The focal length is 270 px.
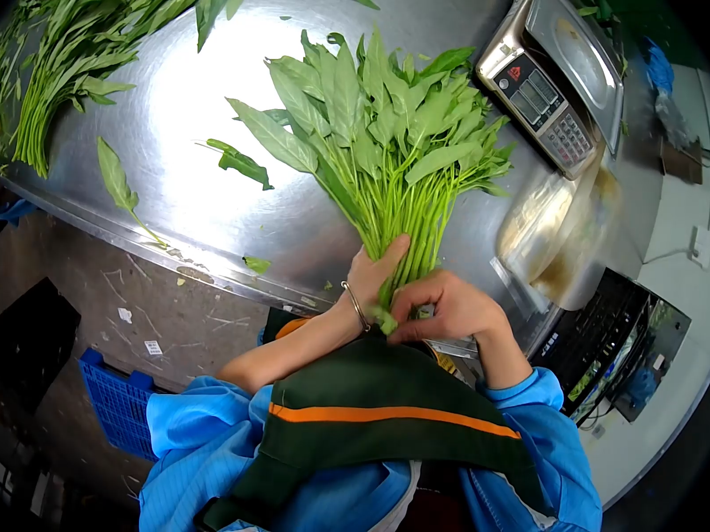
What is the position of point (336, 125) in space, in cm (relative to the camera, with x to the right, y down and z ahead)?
(-2.3, -18.5, 32.5)

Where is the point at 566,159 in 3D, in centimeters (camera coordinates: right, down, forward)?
(44.7, -21.8, 41.4)

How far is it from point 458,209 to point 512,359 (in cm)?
28.1

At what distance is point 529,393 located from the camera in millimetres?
254

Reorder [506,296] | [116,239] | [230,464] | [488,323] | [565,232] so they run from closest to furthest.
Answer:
[230,464] → [488,323] → [116,239] → [565,232] → [506,296]

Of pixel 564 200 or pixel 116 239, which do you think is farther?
pixel 564 200

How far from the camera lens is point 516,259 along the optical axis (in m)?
0.525

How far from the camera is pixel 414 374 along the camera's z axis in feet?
0.799

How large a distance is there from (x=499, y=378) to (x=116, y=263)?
1.608 meters

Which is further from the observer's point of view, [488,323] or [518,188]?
[518,188]

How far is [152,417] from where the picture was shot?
6.68 inches

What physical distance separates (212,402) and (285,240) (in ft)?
0.881

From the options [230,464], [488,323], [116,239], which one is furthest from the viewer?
[116,239]

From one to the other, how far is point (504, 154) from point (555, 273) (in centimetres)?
36.8

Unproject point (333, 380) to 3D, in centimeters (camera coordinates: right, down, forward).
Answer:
(-1.8, 10.0, 22.4)

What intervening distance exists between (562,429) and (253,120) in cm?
54.9

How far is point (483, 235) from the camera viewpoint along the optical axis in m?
0.485

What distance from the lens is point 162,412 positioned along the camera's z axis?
0.550 ft

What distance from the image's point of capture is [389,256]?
32.4 centimetres

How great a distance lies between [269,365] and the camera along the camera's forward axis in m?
0.272

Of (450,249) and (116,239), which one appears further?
(450,249)

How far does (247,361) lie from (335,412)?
139 mm

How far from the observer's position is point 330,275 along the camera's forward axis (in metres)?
0.450
